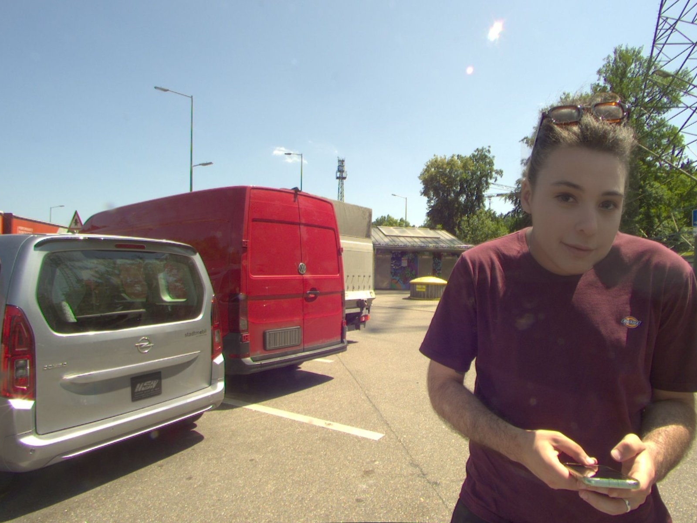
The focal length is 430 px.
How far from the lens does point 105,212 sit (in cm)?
731

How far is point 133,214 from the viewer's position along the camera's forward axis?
667 centimetres

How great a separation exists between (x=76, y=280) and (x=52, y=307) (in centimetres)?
41

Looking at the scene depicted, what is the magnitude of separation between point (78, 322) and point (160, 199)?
3.34 meters

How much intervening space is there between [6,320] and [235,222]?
259cm

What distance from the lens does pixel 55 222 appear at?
23515mm

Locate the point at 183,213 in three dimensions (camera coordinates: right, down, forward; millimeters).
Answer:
(-2259, -602, 5755)

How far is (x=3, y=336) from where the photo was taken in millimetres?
2759

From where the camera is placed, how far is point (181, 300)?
372cm

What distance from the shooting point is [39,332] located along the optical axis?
284 centimetres

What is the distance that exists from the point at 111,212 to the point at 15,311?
15.8ft

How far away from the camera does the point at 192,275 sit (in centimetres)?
393

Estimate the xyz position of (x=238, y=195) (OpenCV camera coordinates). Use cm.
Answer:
(-139, -76, 516)

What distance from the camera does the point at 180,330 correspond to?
11.9 feet

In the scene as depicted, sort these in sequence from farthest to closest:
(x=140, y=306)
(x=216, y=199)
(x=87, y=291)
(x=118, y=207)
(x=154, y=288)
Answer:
(x=118, y=207), (x=216, y=199), (x=154, y=288), (x=140, y=306), (x=87, y=291)

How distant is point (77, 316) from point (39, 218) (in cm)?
2337

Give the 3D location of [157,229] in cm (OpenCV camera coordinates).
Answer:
(-277, -44, 616)

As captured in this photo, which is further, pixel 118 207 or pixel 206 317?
pixel 118 207

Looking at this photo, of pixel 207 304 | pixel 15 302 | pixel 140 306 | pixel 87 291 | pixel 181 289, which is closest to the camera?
pixel 15 302

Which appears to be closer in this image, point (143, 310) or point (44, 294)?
point (44, 294)

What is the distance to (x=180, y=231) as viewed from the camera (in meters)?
5.75

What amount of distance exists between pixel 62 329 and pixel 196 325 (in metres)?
1.07

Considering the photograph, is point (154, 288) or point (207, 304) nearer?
point (207, 304)
